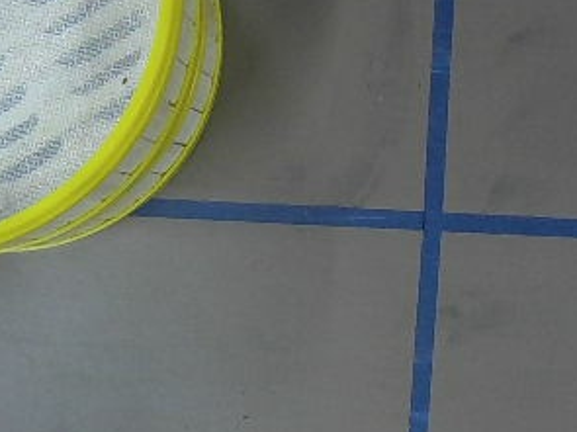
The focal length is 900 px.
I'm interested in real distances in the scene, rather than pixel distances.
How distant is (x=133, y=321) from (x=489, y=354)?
0.618 ft

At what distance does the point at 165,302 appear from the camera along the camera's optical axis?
0.477m

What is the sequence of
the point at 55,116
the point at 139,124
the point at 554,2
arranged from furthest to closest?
the point at 554,2
the point at 55,116
the point at 139,124

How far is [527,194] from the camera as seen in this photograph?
0.465m

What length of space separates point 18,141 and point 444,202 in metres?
0.212

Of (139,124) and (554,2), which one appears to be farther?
(554,2)

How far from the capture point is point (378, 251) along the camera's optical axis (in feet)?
1.542

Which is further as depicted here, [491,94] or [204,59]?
[491,94]

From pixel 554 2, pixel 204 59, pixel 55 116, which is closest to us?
pixel 55 116

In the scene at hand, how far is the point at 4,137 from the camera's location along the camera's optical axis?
39.0cm

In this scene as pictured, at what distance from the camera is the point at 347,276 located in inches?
18.56

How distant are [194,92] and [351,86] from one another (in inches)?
3.60

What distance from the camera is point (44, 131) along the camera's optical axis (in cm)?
38.9

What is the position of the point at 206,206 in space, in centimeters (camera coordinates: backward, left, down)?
(-47.4, 4.3, -0.5)

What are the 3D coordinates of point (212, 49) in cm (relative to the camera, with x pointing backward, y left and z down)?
(-43.7, 3.6, -7.9)

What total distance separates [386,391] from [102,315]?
0.155m

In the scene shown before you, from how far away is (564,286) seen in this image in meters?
0.465

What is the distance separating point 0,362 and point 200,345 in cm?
10.7

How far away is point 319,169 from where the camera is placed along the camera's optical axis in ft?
1.542

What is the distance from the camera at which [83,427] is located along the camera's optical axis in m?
0.482

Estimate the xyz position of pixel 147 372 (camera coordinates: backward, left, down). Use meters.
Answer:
(-0.479, 0.075, 0.083)

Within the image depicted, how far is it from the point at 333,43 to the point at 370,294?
0.428 ft

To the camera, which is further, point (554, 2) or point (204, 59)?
point (554, 2)
